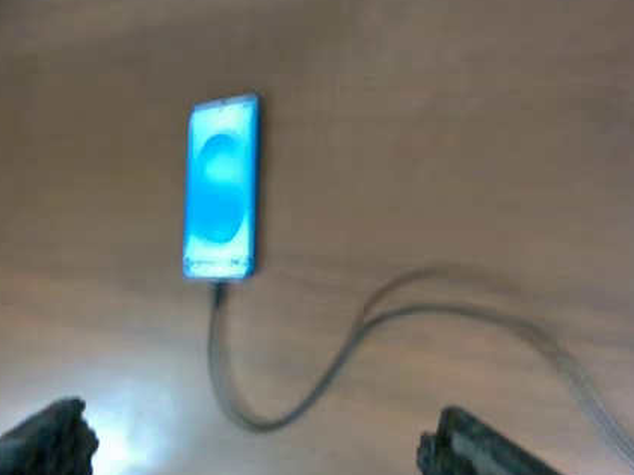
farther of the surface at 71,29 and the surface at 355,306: the surface at 71,29
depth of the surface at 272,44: 44.1 cm
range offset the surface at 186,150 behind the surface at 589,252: 14.0 cm
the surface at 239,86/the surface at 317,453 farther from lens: the surface at 239,86
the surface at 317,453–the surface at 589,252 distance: 24.2 cm
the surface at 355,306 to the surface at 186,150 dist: 22.6 cm
